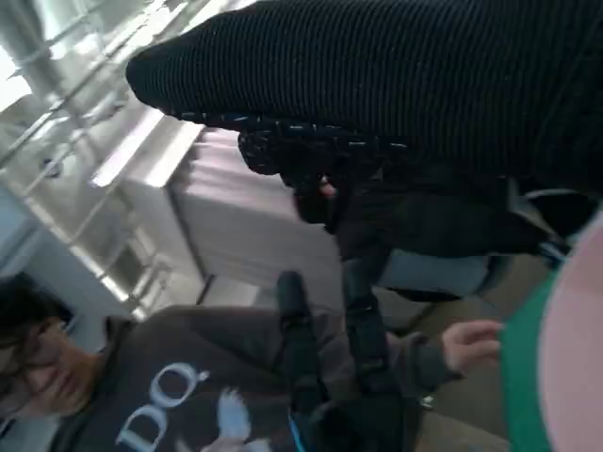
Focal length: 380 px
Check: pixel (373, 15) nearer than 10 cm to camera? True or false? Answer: True
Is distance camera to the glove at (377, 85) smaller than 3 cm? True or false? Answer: False
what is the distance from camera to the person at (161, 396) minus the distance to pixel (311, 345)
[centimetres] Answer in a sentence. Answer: Behind pixel (311, 345), at a greater camera distance, sits the person at (161, 396), by 27.4 cm.
